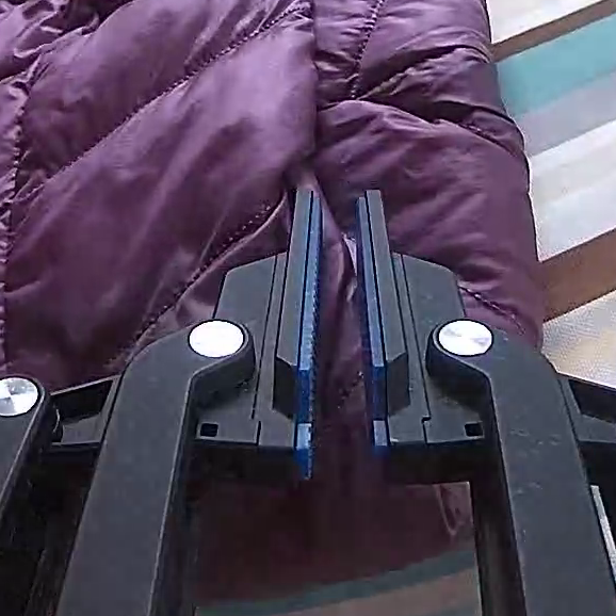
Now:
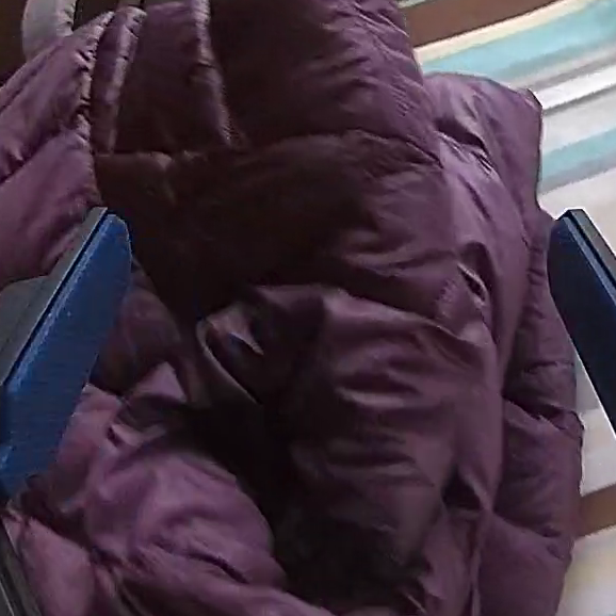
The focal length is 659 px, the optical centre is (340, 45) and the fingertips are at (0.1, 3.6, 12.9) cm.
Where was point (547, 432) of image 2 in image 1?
[450, 133]
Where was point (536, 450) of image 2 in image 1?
[439, 158]
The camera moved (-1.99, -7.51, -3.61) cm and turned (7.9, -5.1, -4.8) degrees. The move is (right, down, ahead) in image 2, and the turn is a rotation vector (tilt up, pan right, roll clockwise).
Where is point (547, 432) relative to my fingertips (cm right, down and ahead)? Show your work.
Same point in image 1: (450, 133)
Lens distortion: too large to triangulate
Estimated depth ≈ 16.9 cm
Right of the camera ≈ 6.3 cm
Down from the camera ≈ 11.8 cm
From the fingertips = (right, down, depth) − fingertips = (6.3, 11.8, 16.9) − (0.1, 3.6, 12.9) = (6.2, 8.2, 4.0) cm
Would closing now pinch that exact spot? no
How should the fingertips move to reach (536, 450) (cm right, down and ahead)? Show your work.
Same point in image 1: (439, 158)
Lens distortion: too large to triangulate
Estimated depth ≈ 16.6 cm
Right of the camera ≈ 6.0 cm
Down from the camera ≈ 12.3 cm
From the fingertips = (right, down, depth) − fingertips = (6.0, 12.3, 16.6) − (0.1, 3.6, 12.9) = (5.9, 8.7, 3.7) cm
Would closing now pinch that exact spot? no
